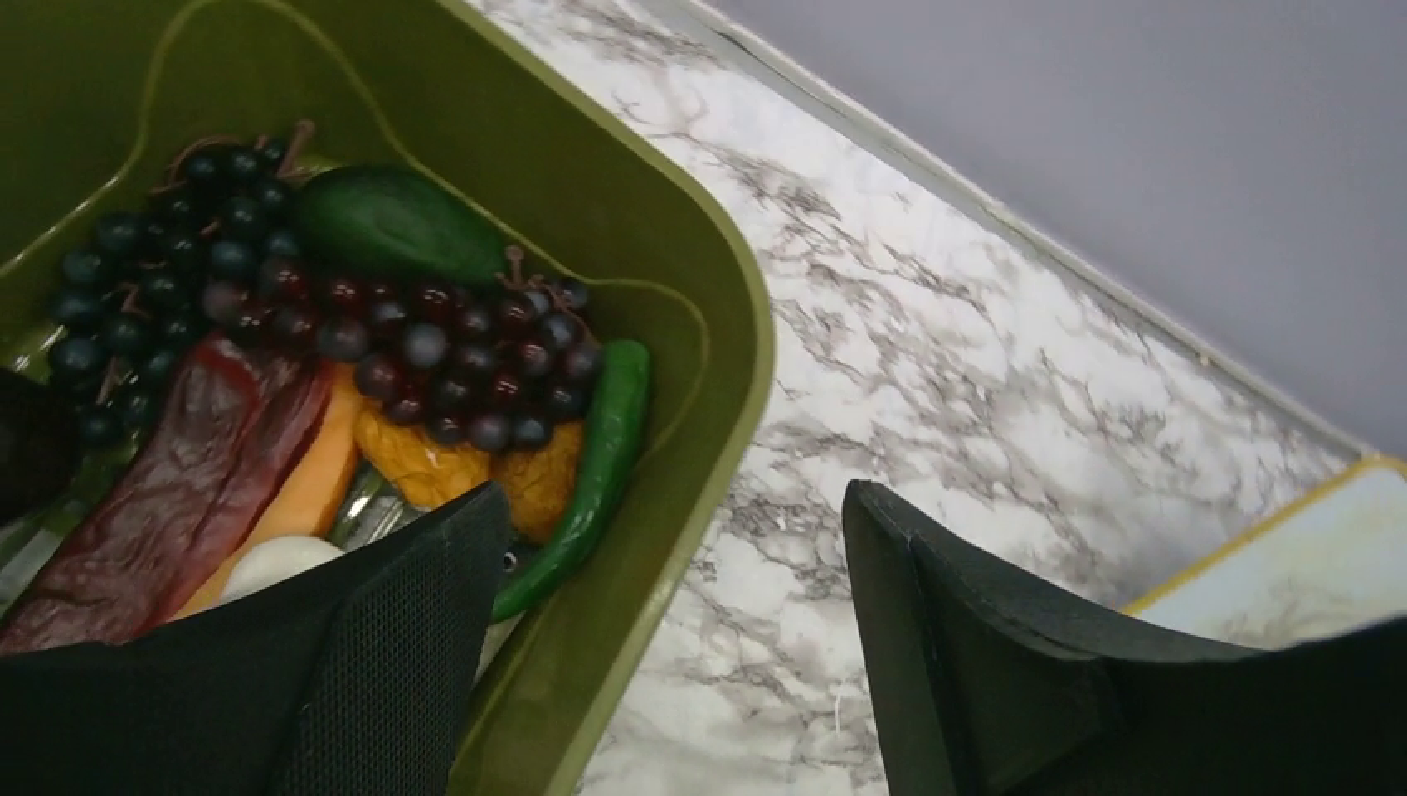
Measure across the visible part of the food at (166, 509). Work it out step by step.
Physical span ≈ 5.0 cm
Edges: (122, 478), (227, 553)
Span in the image = √((227 − 122)² + (553 − 478)²) = 129 px
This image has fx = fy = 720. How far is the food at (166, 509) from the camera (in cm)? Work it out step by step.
Depth = focal length × physical span ÷ span in the image = 720 × 5.0 ÷ 129 = 27.9 cm
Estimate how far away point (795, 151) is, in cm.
53.3
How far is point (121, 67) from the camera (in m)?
0.27
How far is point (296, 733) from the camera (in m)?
0.07
